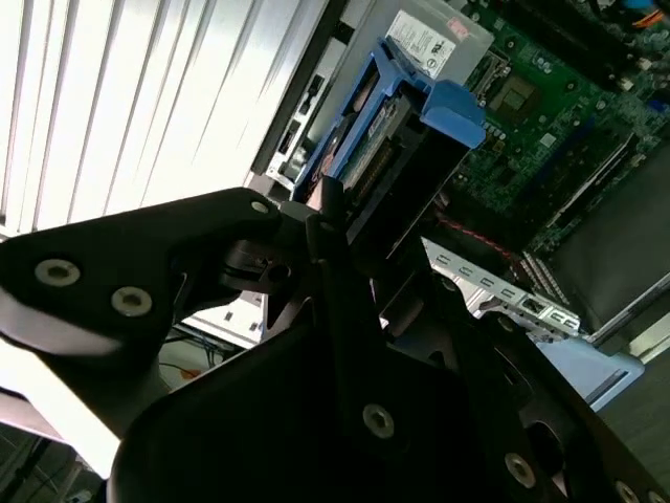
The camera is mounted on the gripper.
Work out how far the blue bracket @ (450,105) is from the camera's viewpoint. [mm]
Estimated at 119 mm.

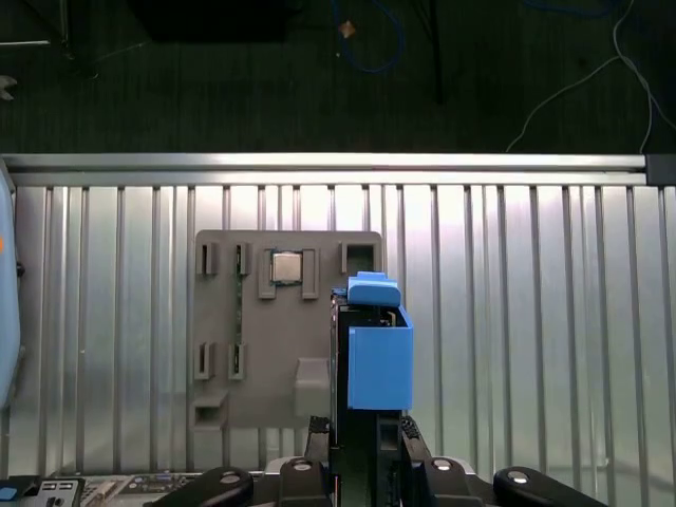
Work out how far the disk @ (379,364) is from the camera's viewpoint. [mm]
Estimated at 123 mm.

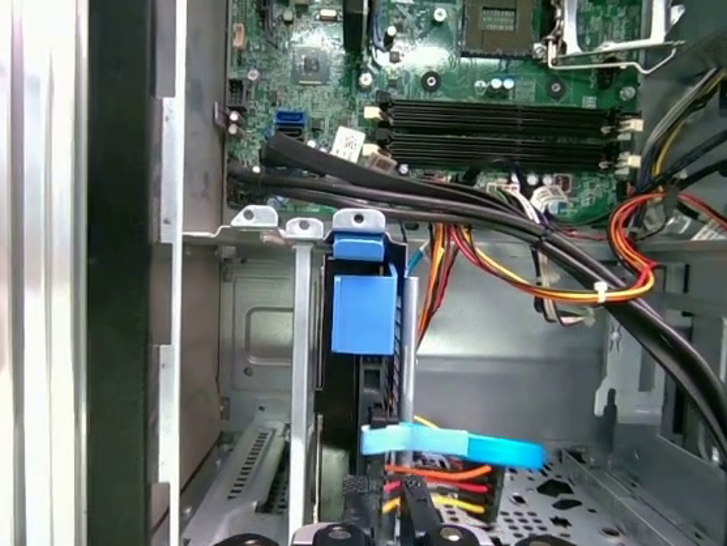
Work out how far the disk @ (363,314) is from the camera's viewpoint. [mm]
Estimated at 171 mm.

